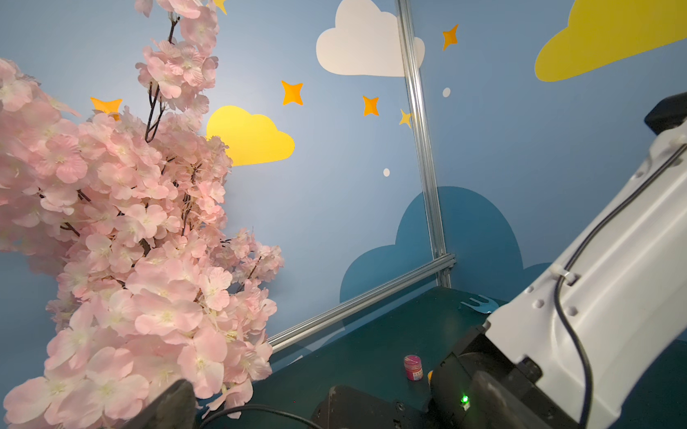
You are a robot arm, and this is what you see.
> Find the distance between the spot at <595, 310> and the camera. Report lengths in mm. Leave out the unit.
170
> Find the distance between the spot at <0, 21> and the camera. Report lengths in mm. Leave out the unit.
410
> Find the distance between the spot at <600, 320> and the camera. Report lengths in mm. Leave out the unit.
166
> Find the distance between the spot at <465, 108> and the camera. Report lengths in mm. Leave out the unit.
770
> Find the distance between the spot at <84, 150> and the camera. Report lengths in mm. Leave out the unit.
274
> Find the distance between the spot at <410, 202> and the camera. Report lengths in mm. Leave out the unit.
874
